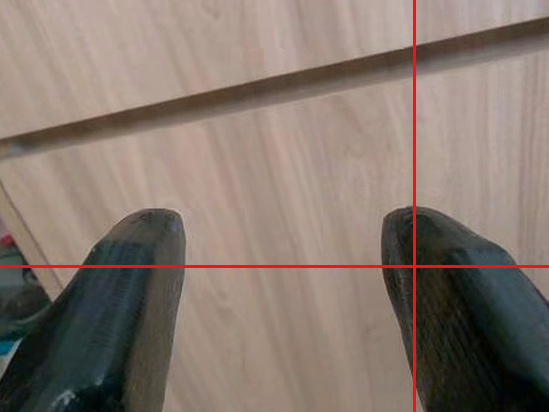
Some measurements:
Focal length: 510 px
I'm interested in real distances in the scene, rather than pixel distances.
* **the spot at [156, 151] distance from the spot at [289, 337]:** 23.4 cm
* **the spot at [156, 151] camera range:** 40.6 cm
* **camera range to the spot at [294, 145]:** 39.5 cm
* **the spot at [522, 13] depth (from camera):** 32.9 cm
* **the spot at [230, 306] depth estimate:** 49.7 cm
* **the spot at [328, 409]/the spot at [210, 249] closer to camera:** The spot at [210, 249]
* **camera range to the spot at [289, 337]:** 51.5 cm
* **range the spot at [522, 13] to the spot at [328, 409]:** 43.7 cm
